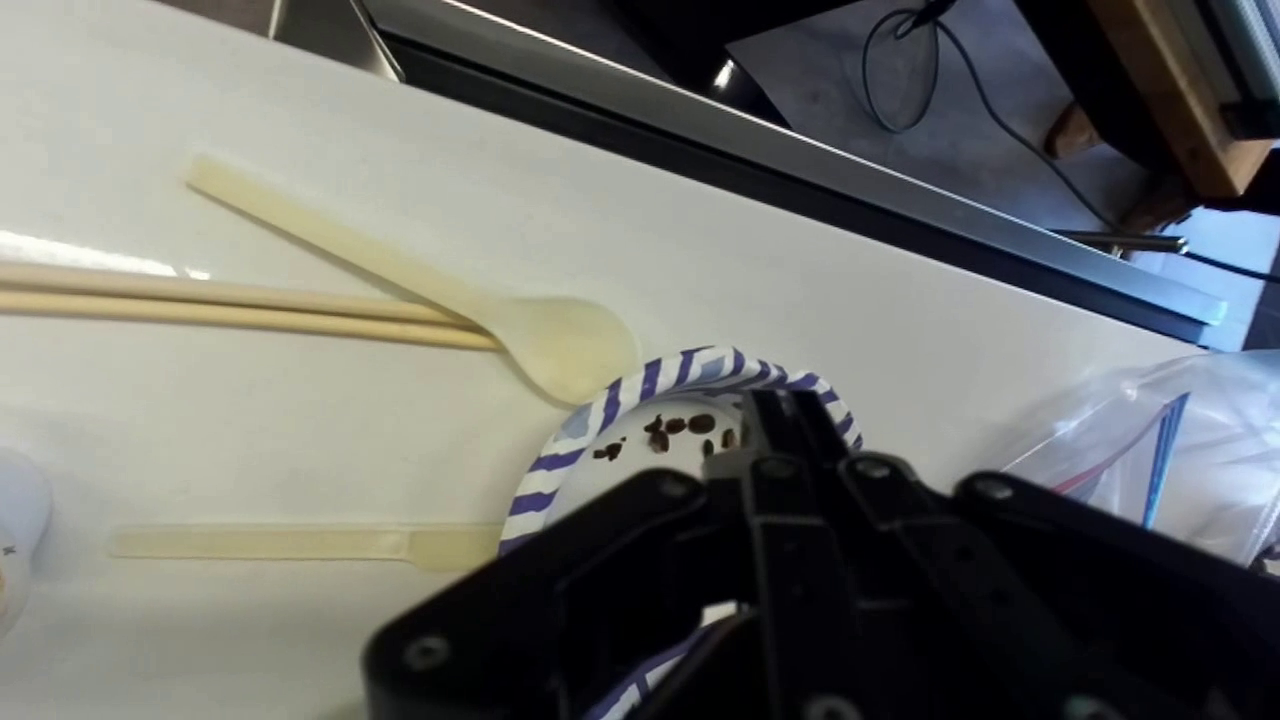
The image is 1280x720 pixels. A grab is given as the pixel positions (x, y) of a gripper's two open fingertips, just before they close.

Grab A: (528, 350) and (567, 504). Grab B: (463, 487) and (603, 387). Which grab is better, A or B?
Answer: A

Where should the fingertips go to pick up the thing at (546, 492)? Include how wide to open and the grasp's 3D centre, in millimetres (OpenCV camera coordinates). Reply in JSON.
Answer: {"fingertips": [[599, 298], [643, 423]], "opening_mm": 50, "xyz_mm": [-8, 0, 257]}

